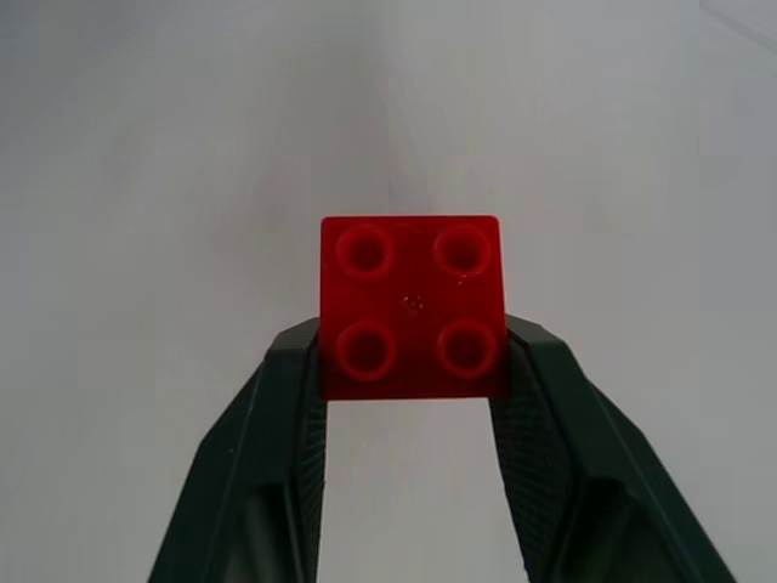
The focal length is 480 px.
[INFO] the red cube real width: 3 cm
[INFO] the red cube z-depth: 8 cm
